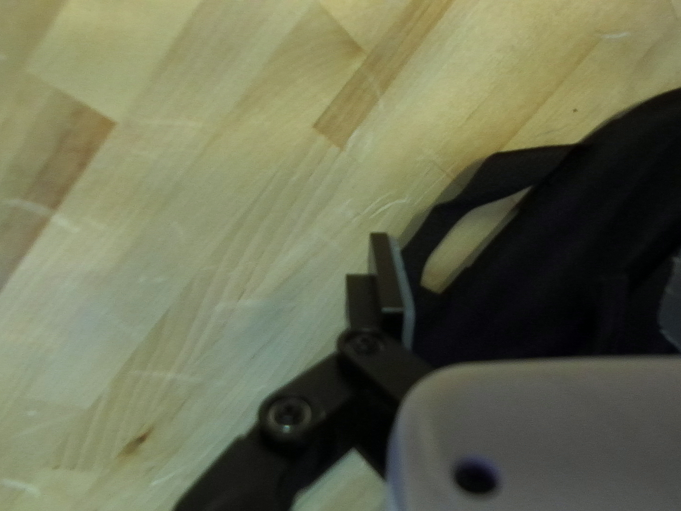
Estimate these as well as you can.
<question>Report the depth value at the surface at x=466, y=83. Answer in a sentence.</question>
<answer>From the viewpoint of this photo, the surface at x=466, y=83 is 20.1 cm away.</answer>
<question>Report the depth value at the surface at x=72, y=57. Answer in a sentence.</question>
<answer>From the viewpoint of this photo, the surface at x=72, y=57 is 14.2 cm away.</answer>
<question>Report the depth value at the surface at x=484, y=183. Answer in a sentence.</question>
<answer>From the viewpoint of this photo, the surface at x=484, y=183 is 22.8 cm away.</answer>
